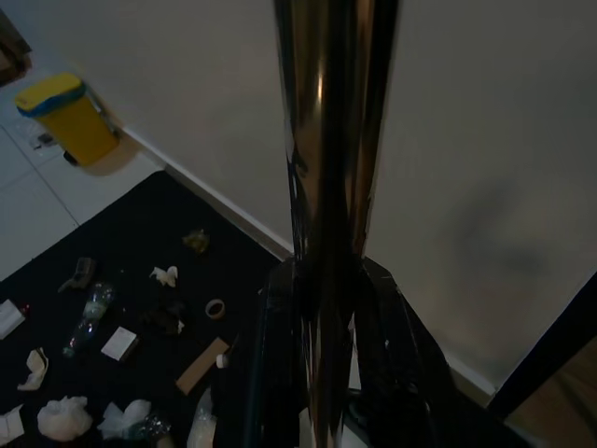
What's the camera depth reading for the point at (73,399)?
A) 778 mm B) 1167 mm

A

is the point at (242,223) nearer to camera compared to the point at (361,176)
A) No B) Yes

A

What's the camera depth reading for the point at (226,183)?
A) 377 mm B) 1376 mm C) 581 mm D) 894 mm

D

